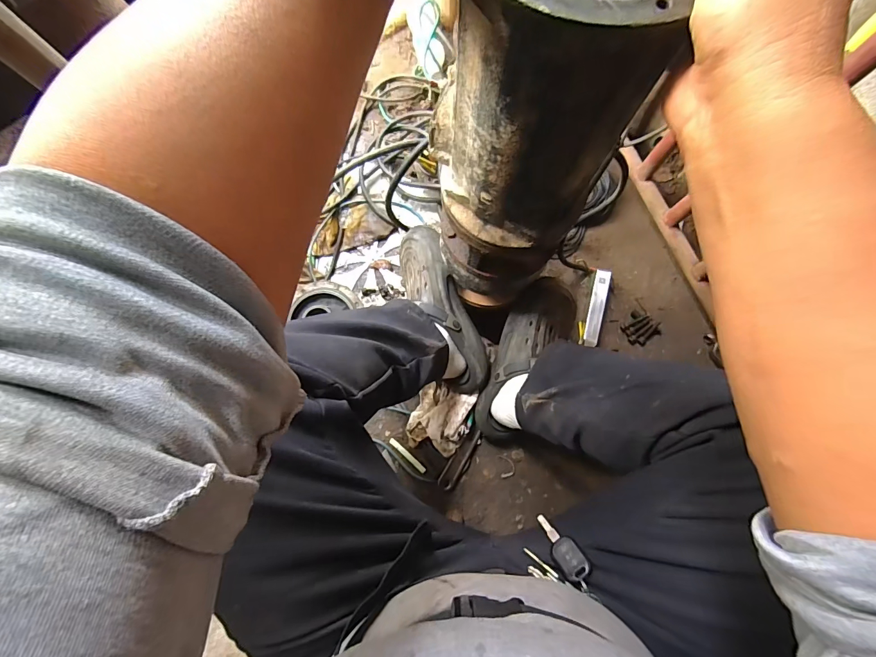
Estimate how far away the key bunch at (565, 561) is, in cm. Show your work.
Edge pixels: (539, 515), (597, 600)
Physical size ≈ 10.4 cm
Size in the image = √((597 − 539)² + (600 − 515)²) = 103 px
Focal length ≈ 380 px
Depth = focal length × physical size ÷ size in the image = 380 × 10.4 ÷ 103 = 38.4 cm
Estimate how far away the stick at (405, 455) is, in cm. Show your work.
Edge pixels: (389, 439), (425, 472)
Physical size ≈ 9.4 cm
Size in the image = √((425 − 389)² + (472 − 439)²) = 49 px
Depth = focal length × physical size ÷ size in the image = 380 × 9.4 ÷ 49 = 72.9 cm
